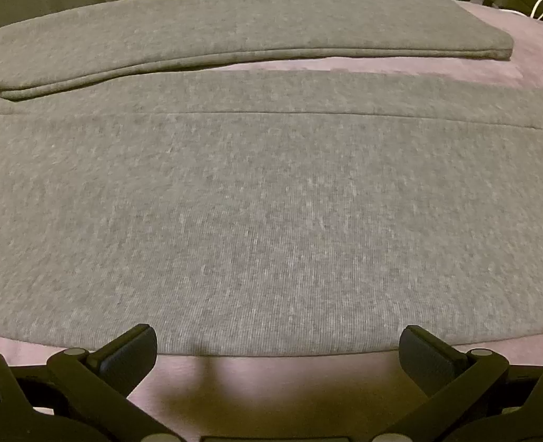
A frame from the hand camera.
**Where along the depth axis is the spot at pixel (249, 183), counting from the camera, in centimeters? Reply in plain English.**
The range from the camera to the spot at pixel (249, 183) is 27.1 centimeters.

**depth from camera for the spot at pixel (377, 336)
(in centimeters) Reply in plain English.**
In camera coordinates, the spot at pixel (377, 336) has a depth of 20.9 centimeters.

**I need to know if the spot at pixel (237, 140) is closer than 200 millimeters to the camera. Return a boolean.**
False

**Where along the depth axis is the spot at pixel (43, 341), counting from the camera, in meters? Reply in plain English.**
The distance between the lens and the spot at pixel (43, 341) is 0.203 meters.

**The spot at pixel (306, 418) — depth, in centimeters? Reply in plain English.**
The spot at pixel (306, 418) appears at a camera distance of 18.4 centimeters.

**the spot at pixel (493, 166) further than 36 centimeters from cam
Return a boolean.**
False

